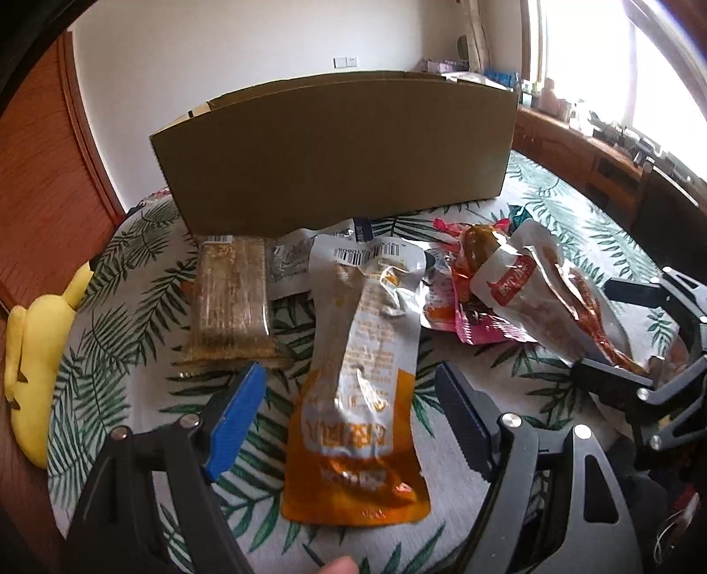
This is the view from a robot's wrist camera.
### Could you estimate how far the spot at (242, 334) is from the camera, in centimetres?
About 13.3 cm.

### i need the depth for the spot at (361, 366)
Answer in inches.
About 4.7 in.

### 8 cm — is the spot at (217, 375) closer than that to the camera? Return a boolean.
False

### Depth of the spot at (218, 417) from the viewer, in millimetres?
About 71 mm.

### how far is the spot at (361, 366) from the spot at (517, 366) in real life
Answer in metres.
About 0.094 m.

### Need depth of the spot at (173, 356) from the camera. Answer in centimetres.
About 15.2 cm.

